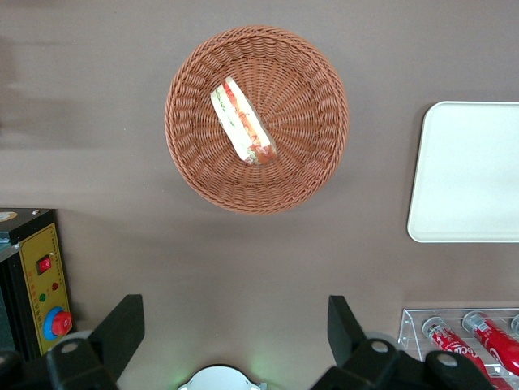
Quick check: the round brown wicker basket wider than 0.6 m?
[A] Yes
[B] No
B

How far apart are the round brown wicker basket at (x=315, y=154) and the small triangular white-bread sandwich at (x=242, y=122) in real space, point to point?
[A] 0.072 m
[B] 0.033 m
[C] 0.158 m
C

